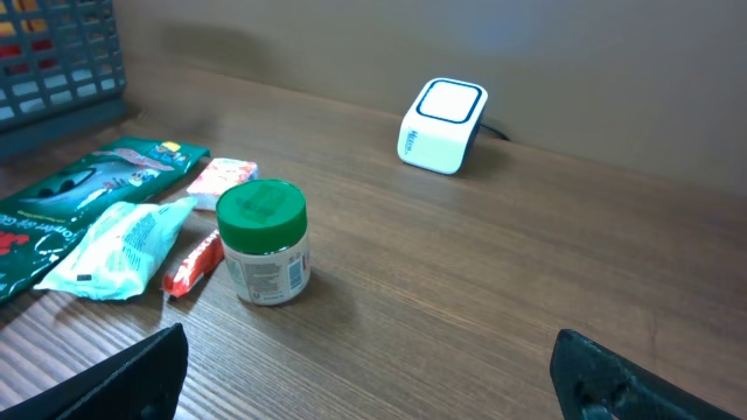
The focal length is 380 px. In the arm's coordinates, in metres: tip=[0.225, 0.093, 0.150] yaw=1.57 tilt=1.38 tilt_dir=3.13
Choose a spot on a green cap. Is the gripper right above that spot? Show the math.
Green cap: at (260, 208)
Spot straight below the gripper: below the image
Error right in the image: about -0.075 m
Error up in the image: about 0.166 m
Image right, in the arm's axes = (cos(yaw), sin(yaw)) = (cos(1.57), sin(1.57)) = (0.001, 1.000)
Image up, in the arm's axes = (-sin(yaw), cos(yaw)) = (-1.000, 0.001)
Move = error right * image right + error up * image up = -0.075 * (0.001, 1.000) + 0.166 * (-1.000, 0.001) = (-0.166, -0.075) m
Target = tip + move = (0.225, 0.093) + (-0.166, -0.075) = (0.059, 0.018) m
Distance to move = sqrt((-0.166)^2 + (-0.075)^2) = 0.182 m
Lined up (within 0.02 m)? 0.182 >= 0.02, so no
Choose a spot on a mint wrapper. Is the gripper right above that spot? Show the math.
Mint wrapper: at (131, 169)
Spot straight below the gripper: below the image
Error right in the image: about -0.265 m
Error up in the image: about 0.314 m
Image right, in the arm's axes = (cos(yaw), sin(yaw)) = (cos(1.57), sin(1.57)) = (0.001, 1.000)
Image up, in the arm's axes = (-sin(yaw), cos(yaw)) = (-1.000, 0.001)
Move = error right * image right + error up * image up = -0.265 * (0.001, 1.000) + 0.314 * (-1.000, 0.001) = (-0.314, -0.265) m
Target = tip + move = (0.225, 0.093) + (-0.314, -0.265) = (-0.089, -0.172) m
Distance to move = sqrt((-0.314)^2 + (-0.265)^2) = 0.411 m
Lined up (within 0.02 m)? 0.411 >= 0.02, so no
